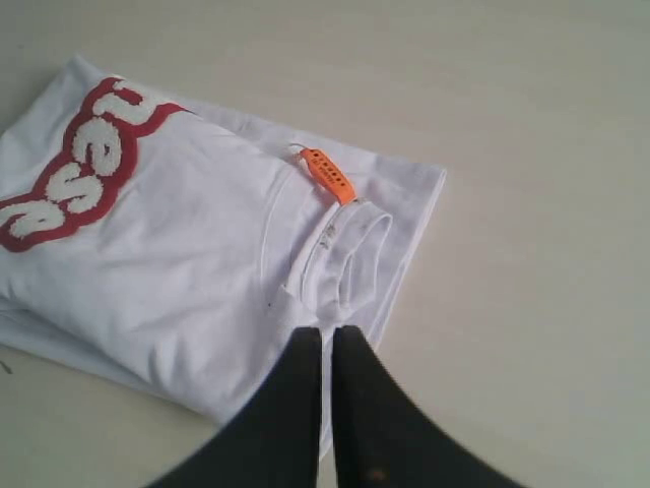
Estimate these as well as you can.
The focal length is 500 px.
Tell me which of the table at pixel (529, 305) and point (282, 418) is more distant from the lens.
A: point (282, 418) B: the table at pixel (529, 305)
Answer: B
Determine whether the folded T-shirt at pixel (184, 245) is located at a distance greater than 10 cm from the camera.
A: Yes B: No
Answer: A
How much farther away does point (24, 154) sit than point (355, 389)?
A: 119.3 cm B: 60.9 cm C: 31.1 cm
Answer: C
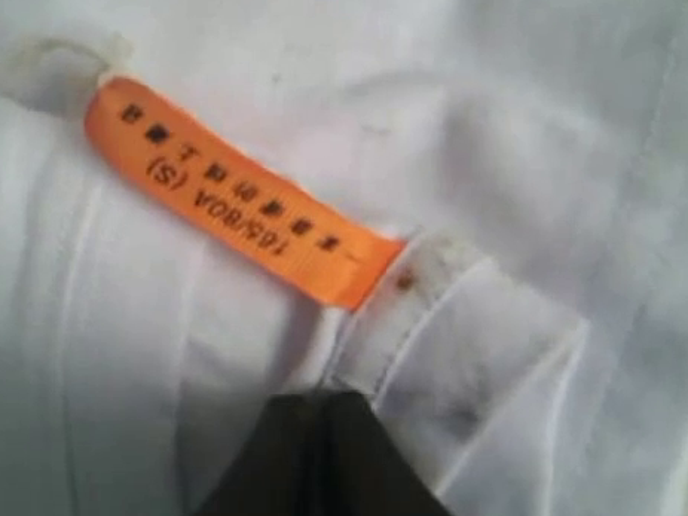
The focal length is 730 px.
Determine whether the orange tag at pixel (242, 194) is located at a distance greater than 20 cm from the camera.
A: No B: Yes
Answer: A
